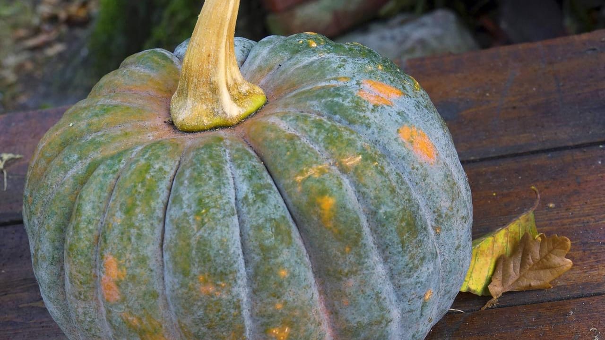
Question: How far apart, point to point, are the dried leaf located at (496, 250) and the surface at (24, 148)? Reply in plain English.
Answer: I get 41.3 cm.

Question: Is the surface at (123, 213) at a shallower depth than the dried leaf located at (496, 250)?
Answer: yes

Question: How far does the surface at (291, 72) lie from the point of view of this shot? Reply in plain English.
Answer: Around 63.5 cm.

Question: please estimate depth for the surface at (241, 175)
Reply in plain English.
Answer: Depth: 55.4 cm.

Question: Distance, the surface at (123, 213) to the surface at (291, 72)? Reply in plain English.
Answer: ~15.2 cm

